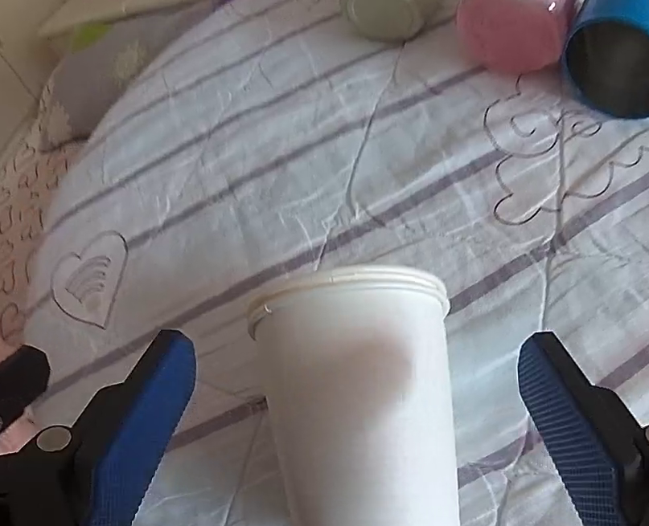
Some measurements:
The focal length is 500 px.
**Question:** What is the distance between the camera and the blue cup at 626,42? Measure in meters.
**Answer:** 0.195

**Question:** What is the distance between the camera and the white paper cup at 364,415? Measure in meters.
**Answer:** 0.142

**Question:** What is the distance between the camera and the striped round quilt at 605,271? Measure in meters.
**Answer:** 0.191

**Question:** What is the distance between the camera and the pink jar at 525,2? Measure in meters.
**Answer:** 0.221

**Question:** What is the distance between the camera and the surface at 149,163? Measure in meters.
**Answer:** 0.322

